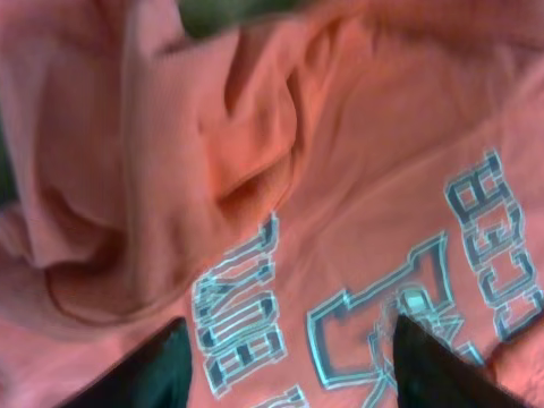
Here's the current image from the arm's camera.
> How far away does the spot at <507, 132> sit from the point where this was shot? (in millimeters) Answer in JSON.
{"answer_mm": 232}
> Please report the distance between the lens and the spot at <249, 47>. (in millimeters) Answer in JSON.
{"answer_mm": 162}
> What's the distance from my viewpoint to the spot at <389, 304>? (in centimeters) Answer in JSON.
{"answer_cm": 22.4}
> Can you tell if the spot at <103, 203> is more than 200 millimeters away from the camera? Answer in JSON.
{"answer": false}
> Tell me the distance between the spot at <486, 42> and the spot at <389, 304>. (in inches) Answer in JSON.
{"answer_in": 6.8}
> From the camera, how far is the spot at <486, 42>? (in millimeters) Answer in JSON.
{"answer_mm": 217}
